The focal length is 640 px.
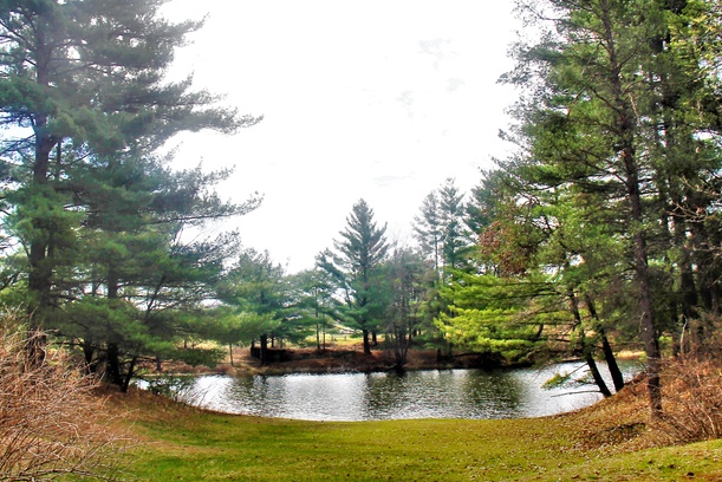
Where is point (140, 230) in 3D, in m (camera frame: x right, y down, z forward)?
(-6.52, -0.29, 18.33)

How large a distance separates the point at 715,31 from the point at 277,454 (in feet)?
33.8

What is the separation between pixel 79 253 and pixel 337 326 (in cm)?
4103

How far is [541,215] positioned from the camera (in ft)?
63.7

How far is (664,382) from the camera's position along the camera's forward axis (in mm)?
15050

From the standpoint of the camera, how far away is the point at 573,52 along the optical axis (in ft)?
45.3

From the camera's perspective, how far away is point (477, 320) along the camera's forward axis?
23.8 metres

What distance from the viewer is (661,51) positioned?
16.4 m

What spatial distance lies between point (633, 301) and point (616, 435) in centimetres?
543

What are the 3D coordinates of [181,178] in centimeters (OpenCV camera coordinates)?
(-560, -192, 1943)

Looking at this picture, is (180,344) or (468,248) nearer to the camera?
(180,344)

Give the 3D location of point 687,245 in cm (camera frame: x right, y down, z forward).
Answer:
(770, 10, 1601)

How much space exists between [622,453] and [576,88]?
7.29 m

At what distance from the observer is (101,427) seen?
8142mm

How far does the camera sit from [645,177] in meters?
18.2

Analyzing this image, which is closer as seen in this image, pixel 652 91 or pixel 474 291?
pixel 652 91

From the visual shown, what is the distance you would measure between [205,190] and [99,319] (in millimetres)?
5313

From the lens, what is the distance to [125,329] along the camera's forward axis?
54.1 ft

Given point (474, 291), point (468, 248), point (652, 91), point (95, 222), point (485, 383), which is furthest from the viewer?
point (468, 248)

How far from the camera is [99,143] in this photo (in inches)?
680

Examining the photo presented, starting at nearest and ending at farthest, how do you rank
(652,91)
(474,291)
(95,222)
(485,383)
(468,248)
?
1. (652,91)
2. (95,222)
3. (474,291)
4. (485,383)
5. (468,248)

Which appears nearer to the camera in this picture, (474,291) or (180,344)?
(180,344)

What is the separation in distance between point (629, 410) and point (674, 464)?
10045 mm
